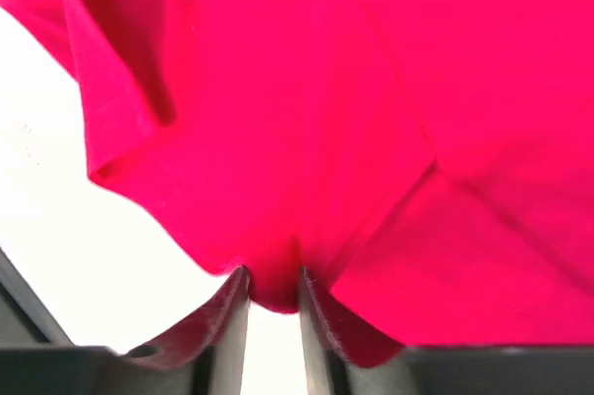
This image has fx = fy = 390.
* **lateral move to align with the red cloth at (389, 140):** Right 4 centimetres
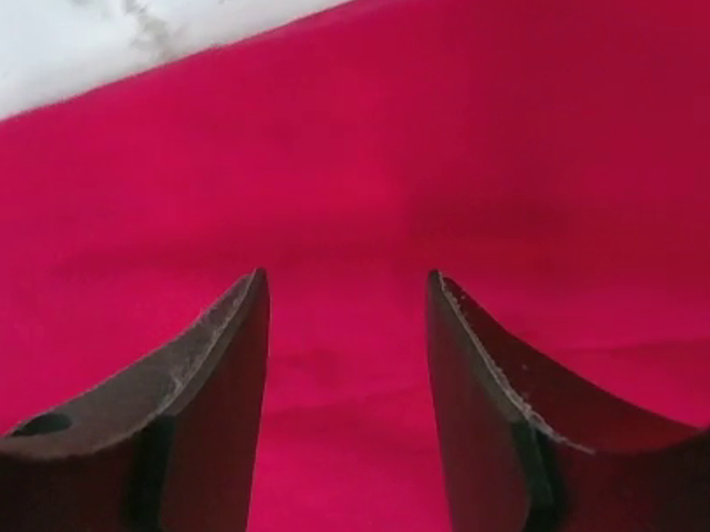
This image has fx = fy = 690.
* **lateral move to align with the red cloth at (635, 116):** Right 8 centimetres
